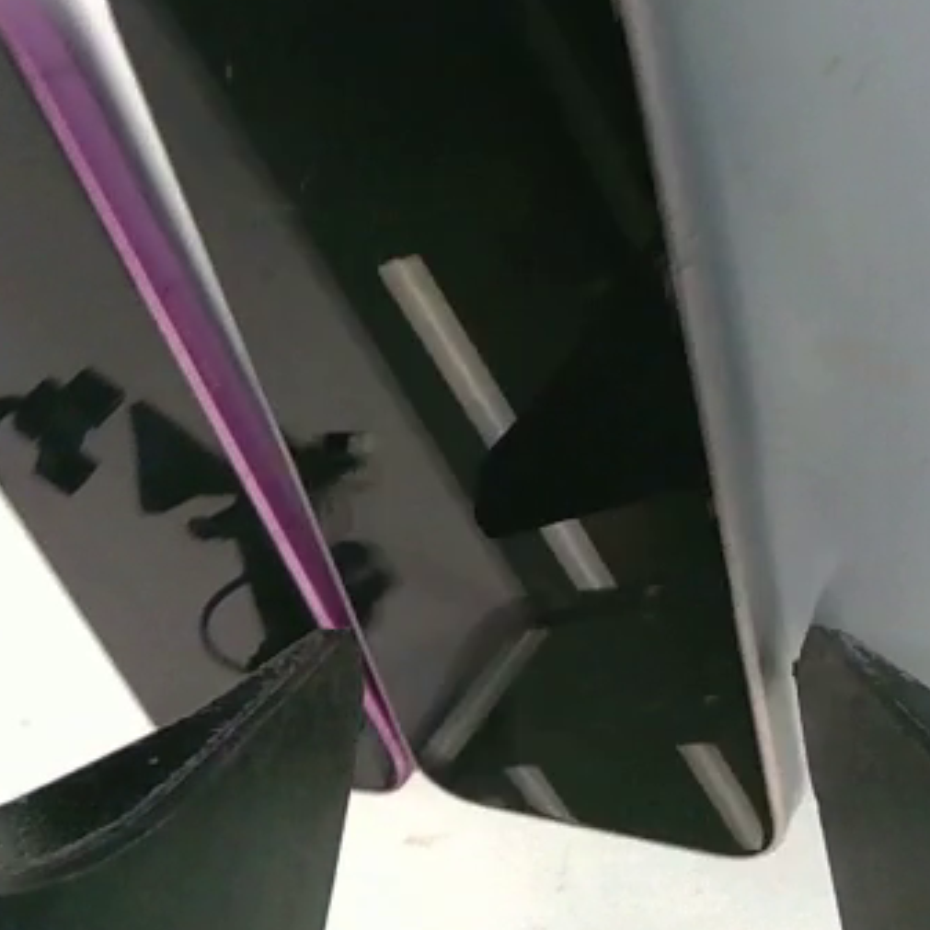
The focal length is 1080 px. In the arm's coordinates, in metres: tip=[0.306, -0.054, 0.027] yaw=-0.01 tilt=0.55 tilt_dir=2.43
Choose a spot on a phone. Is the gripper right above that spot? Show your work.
Phone: at (376, 48)
Going straight down, the gripper lands at: (607, 614)
Error right in the image ≈ -0.028 m
Error up in the image ≈ 0.076 m
Image right, in the arm's axes = (cos(yaw), sin(yaw)) = (cos(-0.01), sin(-0.01)) = (1.000, -0.010)
Image up, in the arm's axes = (-sin(yaw), cos(yaw)) = (0.010, 1.000)
Move = error right * image right + error up * image up = -0.028 * (1.000, -0.010) + 0.076 * (0.010, 1.000) = (-0.027, 0.076) m
New position = tip + move = (0.306, -0.054) + (-0.027, 0.076) = (0.279, 0.022) m
Distance to move = sqrt((-0.027)^2 + 0.076^2) = 0.081 m
Lined up (within 0.02 m)? 0.081 >= 0.02, so no
